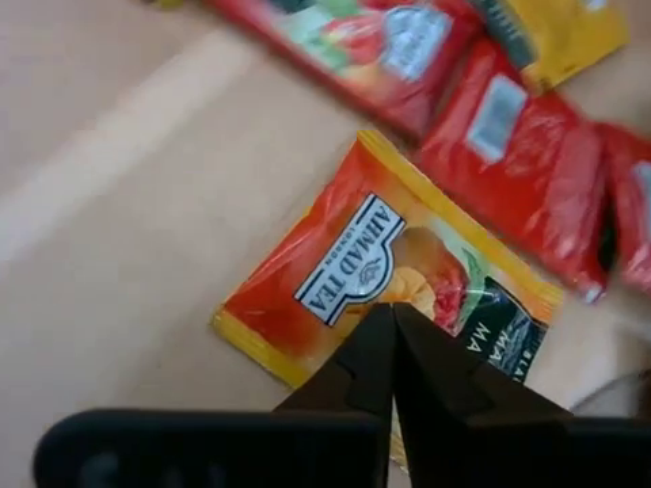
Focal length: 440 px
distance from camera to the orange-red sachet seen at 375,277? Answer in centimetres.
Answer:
About 11.2 cm.
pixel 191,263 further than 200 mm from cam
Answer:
No.
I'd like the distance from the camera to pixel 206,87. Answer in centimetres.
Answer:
About 11.6 cm.
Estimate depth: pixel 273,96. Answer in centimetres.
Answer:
About 12.1 cm.
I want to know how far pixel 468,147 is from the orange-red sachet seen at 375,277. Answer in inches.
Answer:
About 2.0 in.
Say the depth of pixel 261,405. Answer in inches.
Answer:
About 3.8 in.
